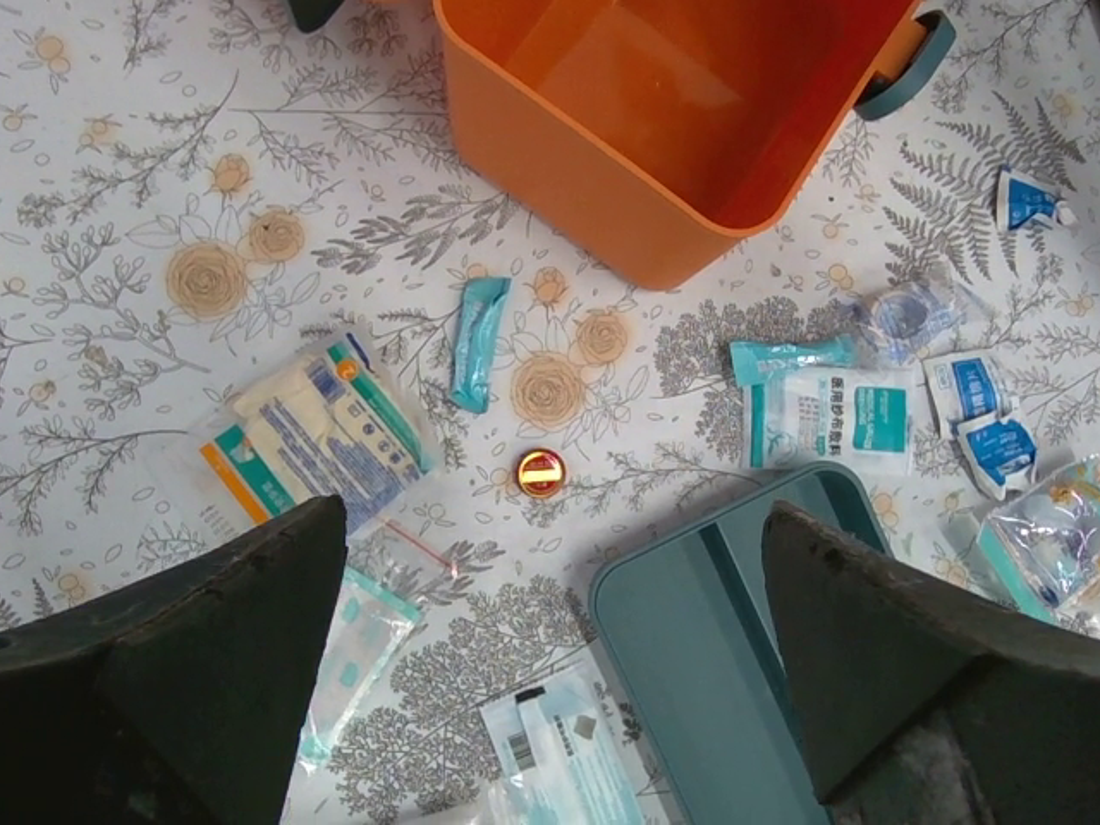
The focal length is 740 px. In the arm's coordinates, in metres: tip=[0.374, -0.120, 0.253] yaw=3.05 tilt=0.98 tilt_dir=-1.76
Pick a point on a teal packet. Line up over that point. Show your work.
Teal packet: pixel (487, 291)
Going straight down, the gripper lands at: (493, 500)
Offset right in the image ≈ -0.005 m
Offset up in the image ≈ 0.108 m
Image right, in the arm's axes = (cos(yaw), sin(yaw)) = (cos(3.05), sin(3.05)) = (-0.996, 0.091)
Image up, in the arm's axes = (-sin(yaw), cos(yaw)) = (-0.091, -0.996)
Move = offset right · image right + offset up · image up = -0.005 · (-0.996, 0.091) + 0.108 · (-0.091, -0.996) = (-0.005, -0.108) m
New position = tip + move = (0.374, -0.120) + (-0.005, -0.108) = (0.369, -0.228) m
Length of the move = √((-0.005)² + (-0.108)²) = 0.108 m
Lined up to begin with (within 0.02 m)? 0.108 ≥ 0.02, so no
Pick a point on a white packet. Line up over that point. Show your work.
White packet: pixel (831, 411)
Going straight down, the gripper lands at: (493, 500)
Offset right in the image ≈ 0.186 m
Offset up in the image ≈ 0.048 m
Image right, in the arm's axes = (cos(yaw), sin(yaw)) = (cos(3.05), sin(3.05)) = (-0.996, 0.091)
Image up, in the arm's axes = (-sin(yaw), cos(yaw)) = (-0.091, -0.996)
Move = offset right · image right + offset up · image up = 0.186 · (-0.996, 0.091) + 0.048 · (-0.091, -0.996) = (-0.190, -0.031) m
New position = tip + move = (0.374, -0.120) + (-0.190, -0.031) = (0.184, -0.151) m
Length of the move = √((-0.190)² + (-0.031)²) = 0.193 m
Lined up to begin with (within 0.02 m)? 0.193 ≥ 0.02, so no
